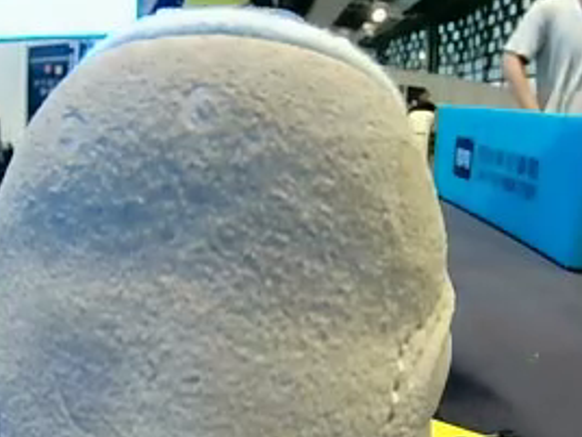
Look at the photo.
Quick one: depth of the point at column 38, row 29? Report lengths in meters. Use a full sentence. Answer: The point at column 38, row 29 has a depth from the camera of 1.561 m.
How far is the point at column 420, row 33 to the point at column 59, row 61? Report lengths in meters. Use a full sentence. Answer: The point at column 420, row 33 and the point at column 59, row 61 are 5.321 m apart.
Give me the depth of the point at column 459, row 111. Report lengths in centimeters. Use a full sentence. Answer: The camera sees the point at column 459, row 111 at a depth of 61.4 cm.
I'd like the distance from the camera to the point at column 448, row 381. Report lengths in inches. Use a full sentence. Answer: The depth of the point at column 448, row 381 is 7.9 in.
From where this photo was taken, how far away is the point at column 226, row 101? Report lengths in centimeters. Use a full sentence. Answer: The depth of the point at column 226, row 101 is 4.8 cm.
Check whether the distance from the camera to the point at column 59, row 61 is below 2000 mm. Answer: No
